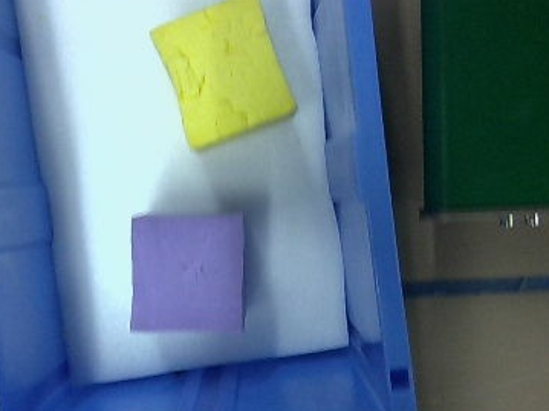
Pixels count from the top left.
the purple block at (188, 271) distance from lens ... 36 centimetres
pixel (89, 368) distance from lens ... 42 centimetres
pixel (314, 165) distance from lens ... 42 centimetres
